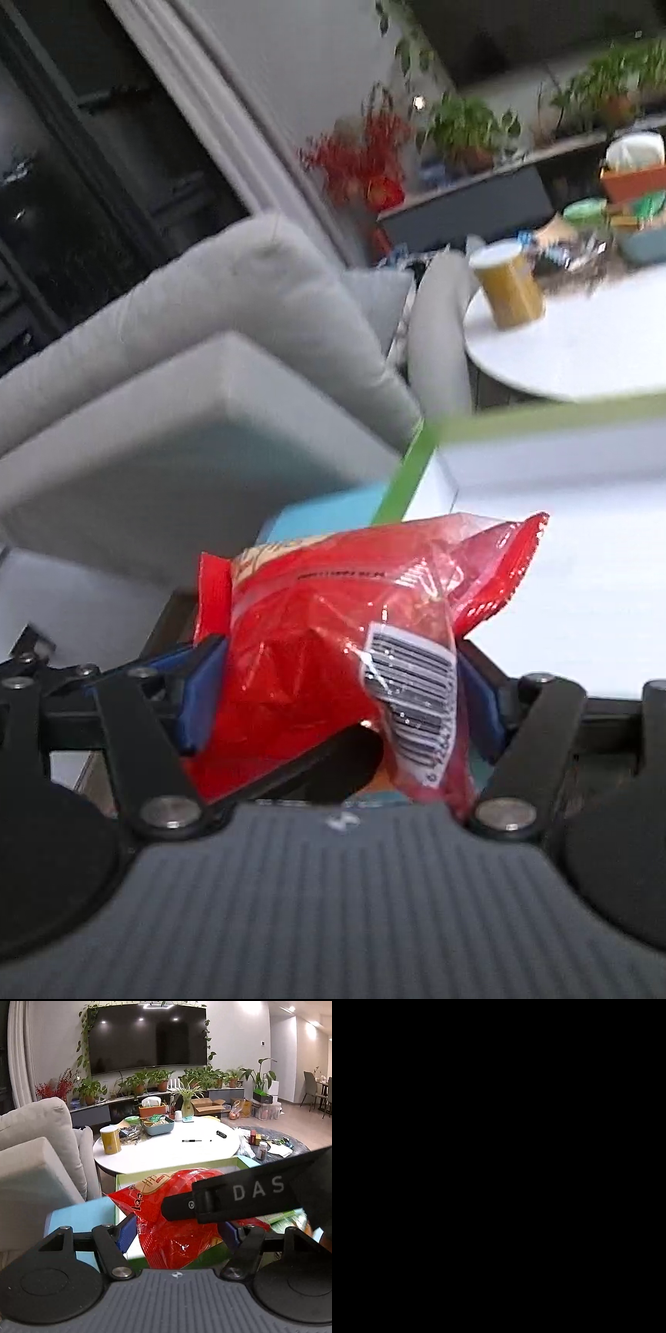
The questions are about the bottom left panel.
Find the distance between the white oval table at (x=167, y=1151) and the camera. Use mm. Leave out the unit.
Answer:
822
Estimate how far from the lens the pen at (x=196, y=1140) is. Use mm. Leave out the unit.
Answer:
905
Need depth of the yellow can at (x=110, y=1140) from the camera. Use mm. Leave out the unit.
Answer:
825
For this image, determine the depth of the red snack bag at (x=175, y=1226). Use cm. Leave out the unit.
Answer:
13.1
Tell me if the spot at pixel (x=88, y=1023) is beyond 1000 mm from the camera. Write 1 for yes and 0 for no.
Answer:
1
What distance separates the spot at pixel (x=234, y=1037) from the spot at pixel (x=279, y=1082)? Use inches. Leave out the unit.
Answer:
71.1
